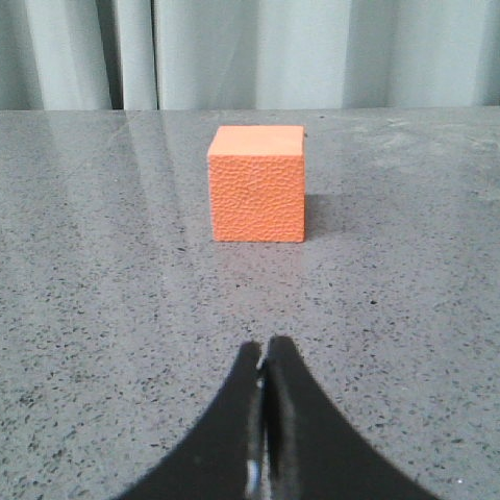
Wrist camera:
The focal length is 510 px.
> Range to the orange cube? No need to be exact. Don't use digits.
Three hundred fifteen millimetres.
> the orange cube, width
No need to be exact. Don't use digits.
Fifty-eight millimetres.
